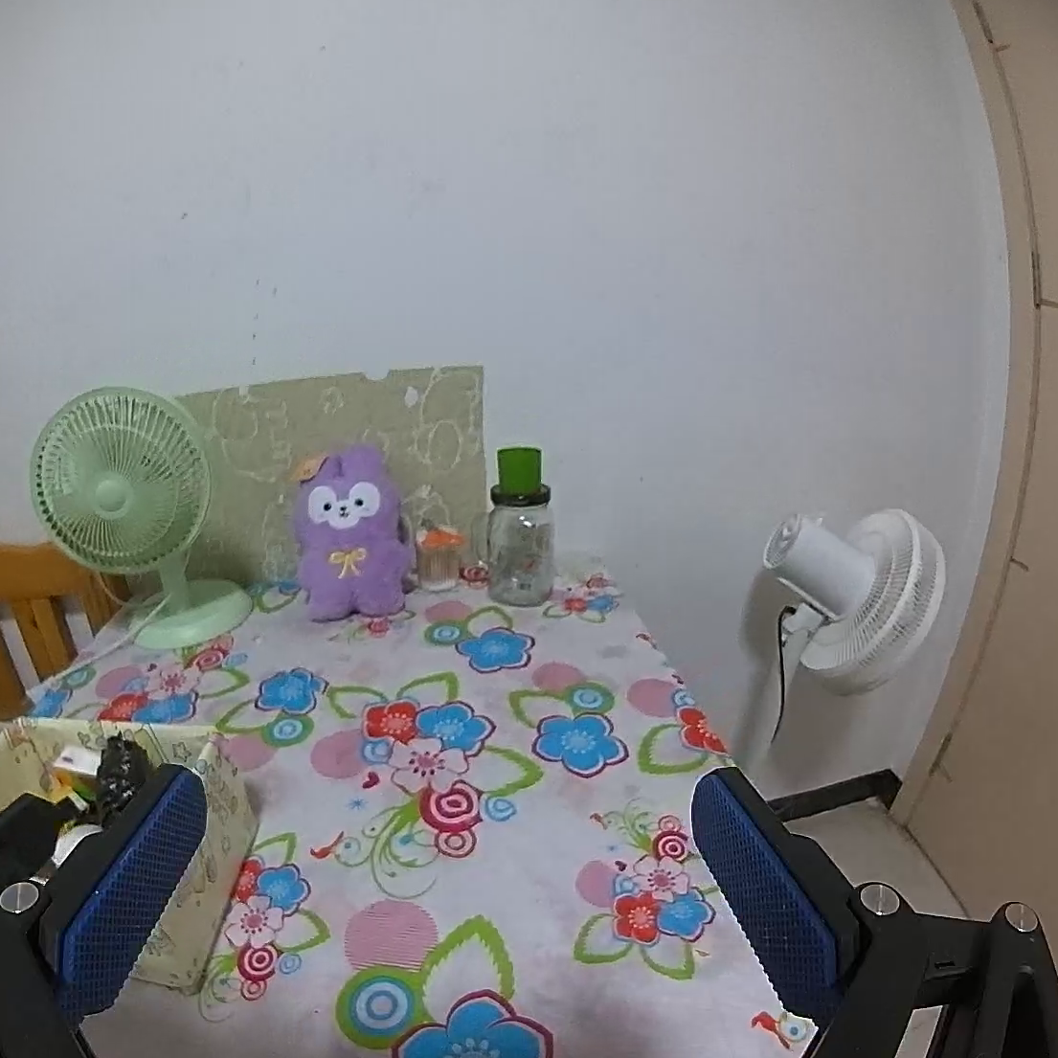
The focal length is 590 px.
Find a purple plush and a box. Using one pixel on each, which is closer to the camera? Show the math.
Purple plush: pixel (353, 558), depth ≈ 69.2 cm
Box: pixel (29, 744), depth ≈ 37.3 cm
Compare the depths: 37.3 < 69.2
Closer: box
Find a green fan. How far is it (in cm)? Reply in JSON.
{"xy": [119, 467], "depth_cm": 53.5}
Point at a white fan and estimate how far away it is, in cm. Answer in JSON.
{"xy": [869, 589], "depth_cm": 66.4}
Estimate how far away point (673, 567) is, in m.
0.86
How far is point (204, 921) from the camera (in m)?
0.30
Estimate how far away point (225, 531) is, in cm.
80.2
